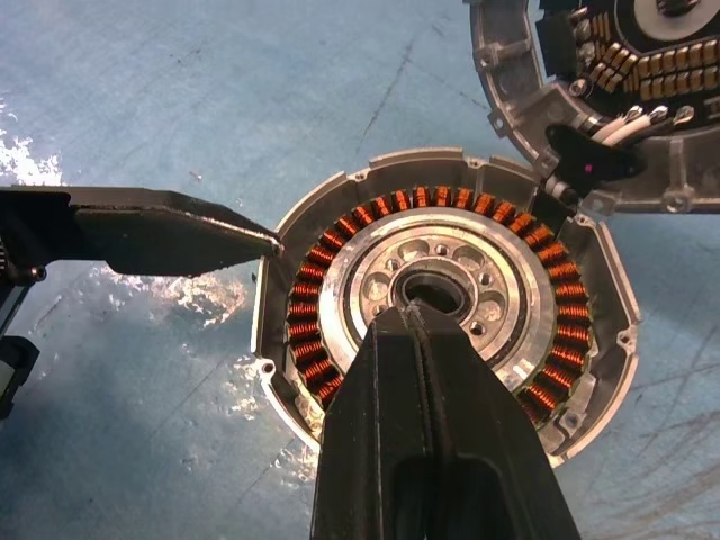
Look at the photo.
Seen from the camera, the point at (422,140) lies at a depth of 18.7 cm.
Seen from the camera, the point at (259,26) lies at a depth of 23.7 cm.
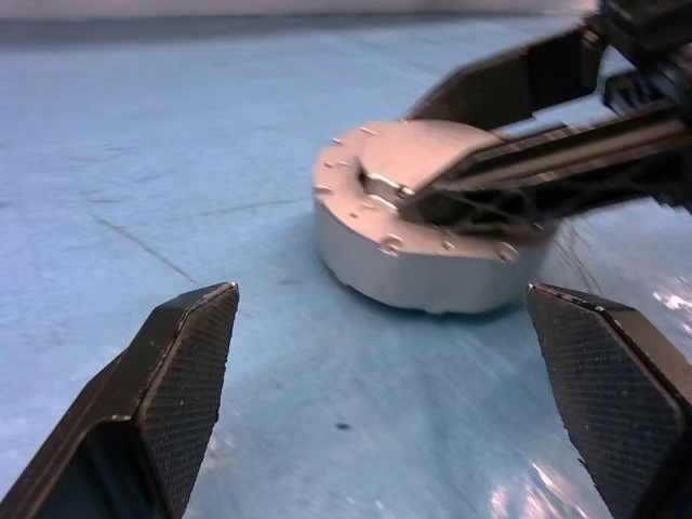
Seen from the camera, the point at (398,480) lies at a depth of 11.8 cm.
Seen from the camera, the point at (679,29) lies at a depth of 12.6 cm.
